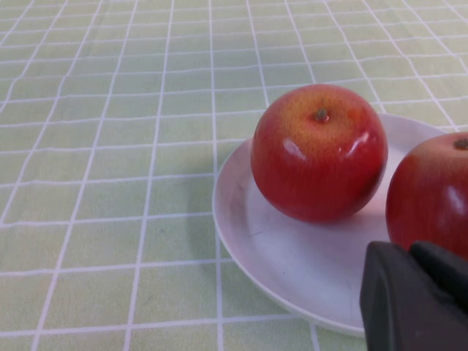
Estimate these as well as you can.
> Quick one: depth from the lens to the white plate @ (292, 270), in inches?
Roughly 10.1 inches.
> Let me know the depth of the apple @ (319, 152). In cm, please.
Roughly 23.2 centimeters.
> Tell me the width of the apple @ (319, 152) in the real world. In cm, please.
Roughly 7.5 centimeters.
